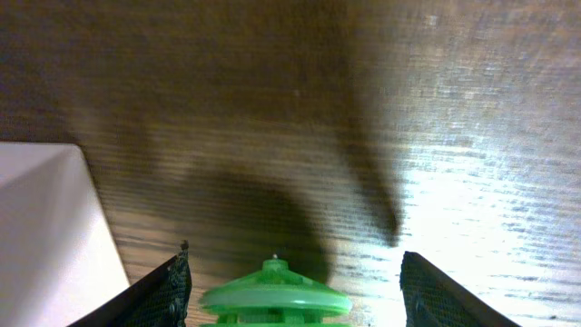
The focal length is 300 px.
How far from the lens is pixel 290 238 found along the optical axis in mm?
107

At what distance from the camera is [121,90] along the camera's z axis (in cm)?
8.8

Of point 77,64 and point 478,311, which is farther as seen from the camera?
point 77,64

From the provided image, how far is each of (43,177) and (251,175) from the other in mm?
60

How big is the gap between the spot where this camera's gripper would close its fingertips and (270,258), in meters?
0.019

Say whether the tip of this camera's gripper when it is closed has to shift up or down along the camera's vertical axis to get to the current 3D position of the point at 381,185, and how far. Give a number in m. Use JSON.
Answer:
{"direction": "up", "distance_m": 0.027}

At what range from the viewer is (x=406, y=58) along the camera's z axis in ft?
0.248

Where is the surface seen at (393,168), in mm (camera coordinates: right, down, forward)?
(32, 2, 90)

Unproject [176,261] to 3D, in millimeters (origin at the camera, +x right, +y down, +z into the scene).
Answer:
(-32, 28, 85)

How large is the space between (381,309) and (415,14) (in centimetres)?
10.8

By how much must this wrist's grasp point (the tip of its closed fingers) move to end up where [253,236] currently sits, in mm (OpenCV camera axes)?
(-12, -8, 14)

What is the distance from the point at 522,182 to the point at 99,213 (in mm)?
141

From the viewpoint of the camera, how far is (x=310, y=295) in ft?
0.270

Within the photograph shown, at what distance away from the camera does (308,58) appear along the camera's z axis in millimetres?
78

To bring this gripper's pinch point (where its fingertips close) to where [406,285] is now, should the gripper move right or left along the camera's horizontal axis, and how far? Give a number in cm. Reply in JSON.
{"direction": "right", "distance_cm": 3.6}

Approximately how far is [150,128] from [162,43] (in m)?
0.027

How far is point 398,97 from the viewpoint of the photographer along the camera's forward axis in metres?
0.080

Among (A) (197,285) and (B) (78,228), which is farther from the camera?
(A) (197,285)

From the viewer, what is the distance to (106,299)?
11.5cm

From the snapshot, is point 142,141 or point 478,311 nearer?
point 478,311

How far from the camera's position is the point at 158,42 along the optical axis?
0.080 meters

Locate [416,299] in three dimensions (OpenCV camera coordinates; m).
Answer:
(0.036, 0.038, 0.081)

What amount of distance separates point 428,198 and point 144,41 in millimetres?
96

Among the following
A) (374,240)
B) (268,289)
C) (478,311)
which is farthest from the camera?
(374,240)

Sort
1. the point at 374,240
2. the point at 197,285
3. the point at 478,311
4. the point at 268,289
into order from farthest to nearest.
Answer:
1. the point at 197,285
2. the point at 374,240
3. the point at 268,289
4. the point at 478,311

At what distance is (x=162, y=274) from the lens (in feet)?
0.252

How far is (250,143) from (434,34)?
0.189 feet
